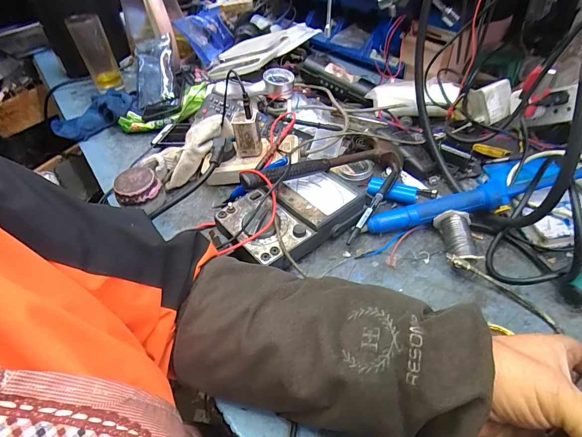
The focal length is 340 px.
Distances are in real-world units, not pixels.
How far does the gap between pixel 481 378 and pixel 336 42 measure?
84.8cm

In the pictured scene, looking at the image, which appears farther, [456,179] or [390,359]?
[456,179]

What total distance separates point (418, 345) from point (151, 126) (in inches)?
23.50

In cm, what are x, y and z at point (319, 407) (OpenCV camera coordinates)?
(2.1, 14.0, 24.8)

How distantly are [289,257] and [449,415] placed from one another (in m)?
0.20

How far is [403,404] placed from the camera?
228mm

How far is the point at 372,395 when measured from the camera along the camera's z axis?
22.5 centimetres

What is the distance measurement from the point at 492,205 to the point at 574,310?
138 millimetres

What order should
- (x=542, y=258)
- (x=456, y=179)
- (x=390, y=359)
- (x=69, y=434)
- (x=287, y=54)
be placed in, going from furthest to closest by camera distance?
(x=287, y=54) → (x=456, y=179) → (x=542, y=258) → (x=390, y=359) → (x=69, y=434)

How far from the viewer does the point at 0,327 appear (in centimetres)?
14.4

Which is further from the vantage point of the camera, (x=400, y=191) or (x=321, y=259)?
(x=400, y=191)

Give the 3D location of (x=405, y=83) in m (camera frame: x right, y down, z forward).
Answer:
(0.212, -0.250, 0.624)

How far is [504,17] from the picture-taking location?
616 millimetres

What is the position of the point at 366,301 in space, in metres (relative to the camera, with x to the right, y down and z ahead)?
(0.059, 0.064, 0.259)

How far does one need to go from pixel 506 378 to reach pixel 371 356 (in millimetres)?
84

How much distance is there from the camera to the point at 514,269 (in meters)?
0.40

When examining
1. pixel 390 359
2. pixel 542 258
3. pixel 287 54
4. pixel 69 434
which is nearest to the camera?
pixel 69 434

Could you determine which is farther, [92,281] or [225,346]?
[225,346]

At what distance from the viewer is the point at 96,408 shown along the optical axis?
154 millimetres

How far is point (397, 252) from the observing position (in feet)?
1.37

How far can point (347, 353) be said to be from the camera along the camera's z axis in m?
0.24

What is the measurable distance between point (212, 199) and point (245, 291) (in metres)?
0.27

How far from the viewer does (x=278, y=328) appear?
250 mm
